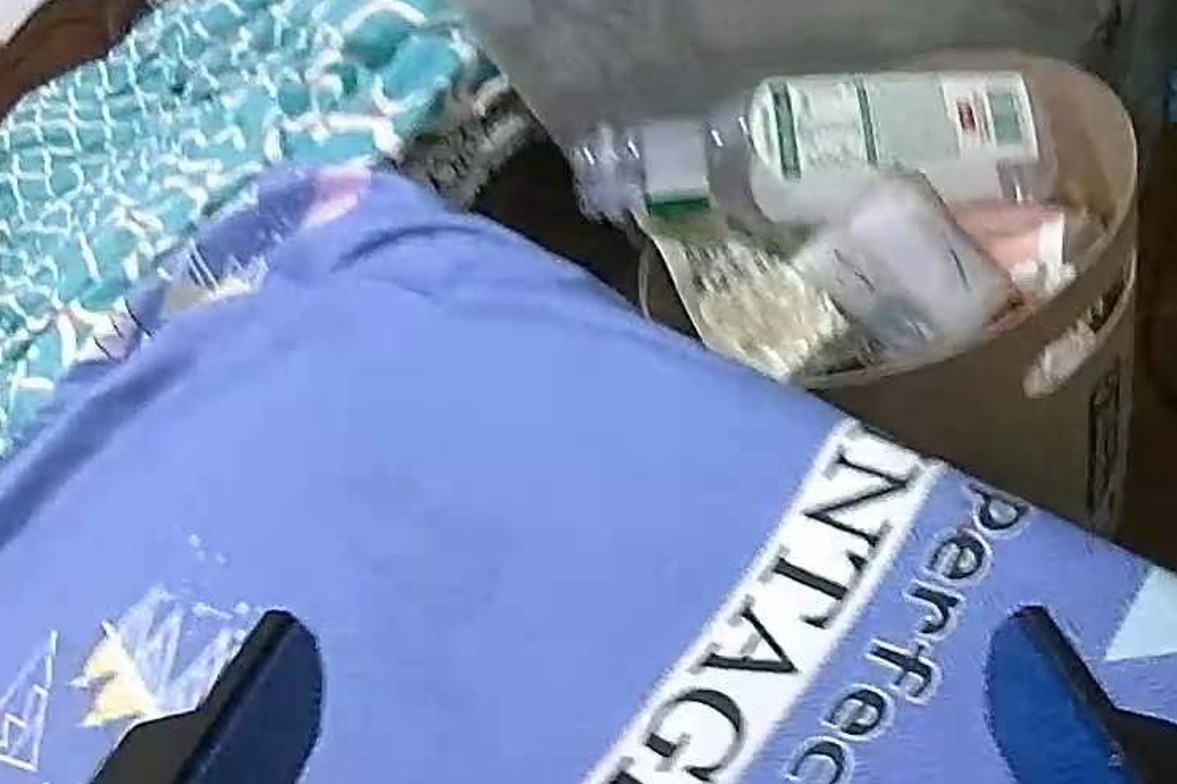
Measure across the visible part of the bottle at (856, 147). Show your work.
Actual span ≈ 20.2 cm
Edge pixels: (576, 186), (1045, 122)
Span in the image = √((1045 - 576)² + (186 - 122)²) = 473 px
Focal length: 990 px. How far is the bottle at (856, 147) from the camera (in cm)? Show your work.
Distance = focal length × actual span / span in the image = 990 × 20.2 / 473 = 42.3 cm
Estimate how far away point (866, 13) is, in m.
0.457
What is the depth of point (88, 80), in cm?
194.1
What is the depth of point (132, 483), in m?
0.520
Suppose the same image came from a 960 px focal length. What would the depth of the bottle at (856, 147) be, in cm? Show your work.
Distance = focal length × actual span / span in the image = 960 × 20.2 / 473 = 41.0 cm
